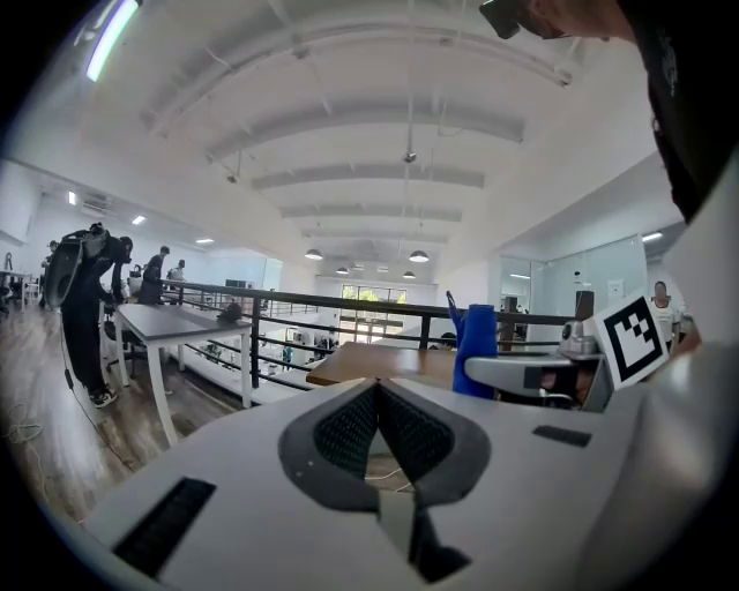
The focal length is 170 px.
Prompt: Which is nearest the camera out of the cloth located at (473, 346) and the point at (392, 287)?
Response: the cloth located at (473, 346)

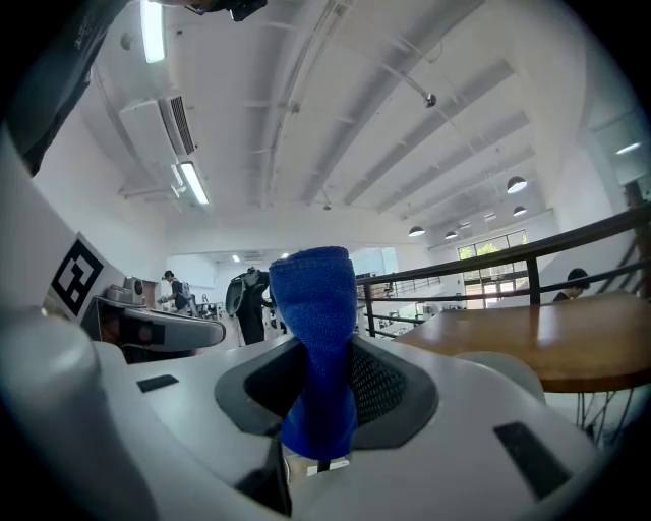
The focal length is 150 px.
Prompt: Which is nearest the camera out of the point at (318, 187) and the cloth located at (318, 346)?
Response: the cloth located at (318, 346)

